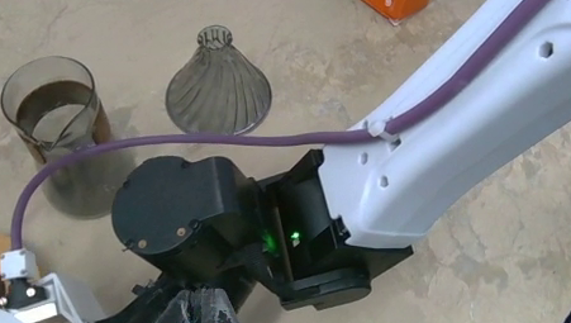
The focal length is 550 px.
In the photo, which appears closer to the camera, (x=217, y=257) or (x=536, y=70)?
(x=536, y=70)

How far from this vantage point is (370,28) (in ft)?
2.071

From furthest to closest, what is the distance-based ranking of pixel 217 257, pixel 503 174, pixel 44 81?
pixel 503 174
pixel 44 81
pixel 217 257

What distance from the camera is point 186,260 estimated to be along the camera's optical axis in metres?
0.283

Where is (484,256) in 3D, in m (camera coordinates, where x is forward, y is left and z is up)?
(0.492, -0.174, -0.084)

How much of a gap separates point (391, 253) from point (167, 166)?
135mm

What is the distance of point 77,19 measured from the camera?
621 millimetres

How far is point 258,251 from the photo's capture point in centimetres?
30.3

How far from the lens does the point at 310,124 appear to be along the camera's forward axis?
0.558 m

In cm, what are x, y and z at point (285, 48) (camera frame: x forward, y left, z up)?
(61.0, 0.2, 12.2)

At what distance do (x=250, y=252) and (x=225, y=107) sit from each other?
260mm

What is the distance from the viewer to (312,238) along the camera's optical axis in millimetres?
310

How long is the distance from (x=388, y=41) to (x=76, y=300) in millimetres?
436

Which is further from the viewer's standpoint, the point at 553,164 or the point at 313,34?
the point at 313,34

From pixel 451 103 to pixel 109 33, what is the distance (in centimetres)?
47.0

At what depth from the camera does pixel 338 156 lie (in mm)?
304

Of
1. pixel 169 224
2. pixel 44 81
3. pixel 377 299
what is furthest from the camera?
pixel 377 299

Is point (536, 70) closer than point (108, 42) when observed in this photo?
Yes

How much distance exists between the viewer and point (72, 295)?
0.342 metres

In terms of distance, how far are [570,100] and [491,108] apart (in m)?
0.028

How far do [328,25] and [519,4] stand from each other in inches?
16.63

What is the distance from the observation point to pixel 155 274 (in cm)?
46.2

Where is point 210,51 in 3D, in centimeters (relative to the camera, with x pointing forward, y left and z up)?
(49.4, 6.8, 9.8)
